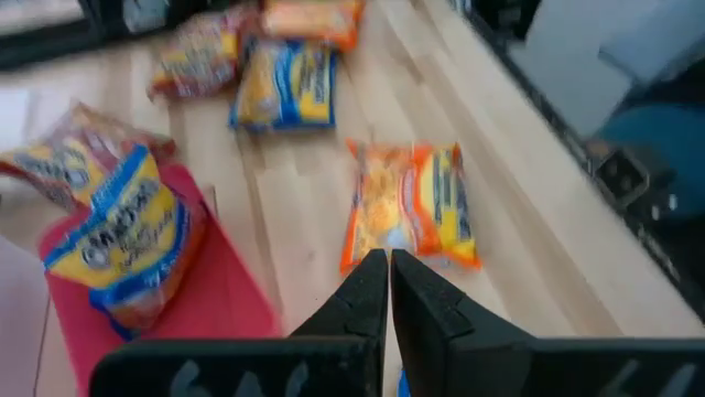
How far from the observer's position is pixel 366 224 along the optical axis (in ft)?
1.018

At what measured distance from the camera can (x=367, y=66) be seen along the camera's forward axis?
46.4 centimetres

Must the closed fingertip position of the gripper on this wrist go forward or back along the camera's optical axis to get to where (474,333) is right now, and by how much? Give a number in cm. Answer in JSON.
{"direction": "back", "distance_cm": 5.1}

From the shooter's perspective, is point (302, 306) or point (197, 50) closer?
point (302, 306)

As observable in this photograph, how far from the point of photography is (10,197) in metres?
0.382

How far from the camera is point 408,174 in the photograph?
0.318m

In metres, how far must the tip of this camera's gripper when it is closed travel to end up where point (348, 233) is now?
0.207

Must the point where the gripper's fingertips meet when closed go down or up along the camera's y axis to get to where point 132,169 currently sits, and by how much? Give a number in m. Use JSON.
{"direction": "up", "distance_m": 0.043}

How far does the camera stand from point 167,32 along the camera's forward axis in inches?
20.41

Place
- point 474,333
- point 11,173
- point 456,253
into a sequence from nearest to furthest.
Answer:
point 474,333, point 456,253, point 11,173

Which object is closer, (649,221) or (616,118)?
(649,221)

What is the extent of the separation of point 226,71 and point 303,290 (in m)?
0.270

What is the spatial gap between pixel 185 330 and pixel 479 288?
0.833 ft

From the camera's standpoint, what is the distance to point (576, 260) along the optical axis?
314 mm

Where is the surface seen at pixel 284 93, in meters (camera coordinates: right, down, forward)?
(-0.080, -0.123, 0.401)

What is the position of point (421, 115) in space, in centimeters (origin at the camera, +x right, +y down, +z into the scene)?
(7.6, -10.1, 41.6)

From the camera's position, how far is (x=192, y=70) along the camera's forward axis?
0.421 meters

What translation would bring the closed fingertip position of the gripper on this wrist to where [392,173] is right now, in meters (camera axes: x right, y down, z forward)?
(0.023, -0.045, 0.209)

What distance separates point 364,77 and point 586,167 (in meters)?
0.272

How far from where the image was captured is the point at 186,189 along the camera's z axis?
11.67 inches

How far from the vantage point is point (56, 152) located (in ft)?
1.183

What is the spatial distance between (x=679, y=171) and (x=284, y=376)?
42.8cm

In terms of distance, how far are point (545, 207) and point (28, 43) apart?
0.707m

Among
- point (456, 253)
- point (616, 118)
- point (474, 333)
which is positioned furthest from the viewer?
point (616, 118)

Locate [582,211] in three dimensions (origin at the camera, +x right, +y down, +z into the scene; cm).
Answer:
(21.6, 0.8, 33.9)

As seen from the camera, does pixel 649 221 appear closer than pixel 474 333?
No

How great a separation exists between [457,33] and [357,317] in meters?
0.518
